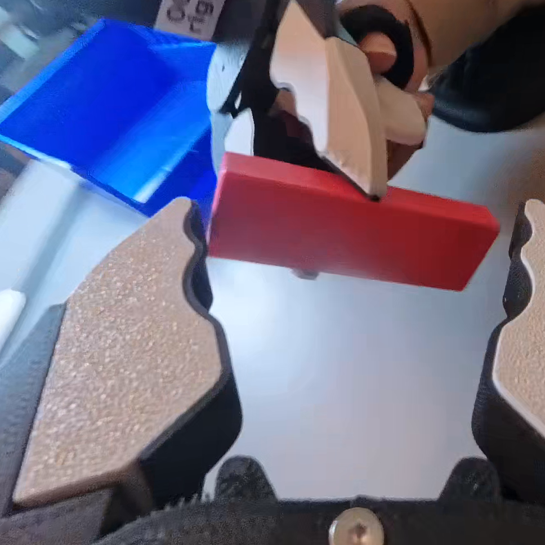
Relative to the camera, the block located at 349,233 sits at a depth of 13.6 centimeters.
Relative to the camera, the point at 89,419 sits at a depth of 7.5 centimeters.
Relative to the camera, the point at 287,130 sits at a depth of 21.0 centimeters.
Relative to the camera, the point at 176,94 sits at a depth of 59.9 centimeters.
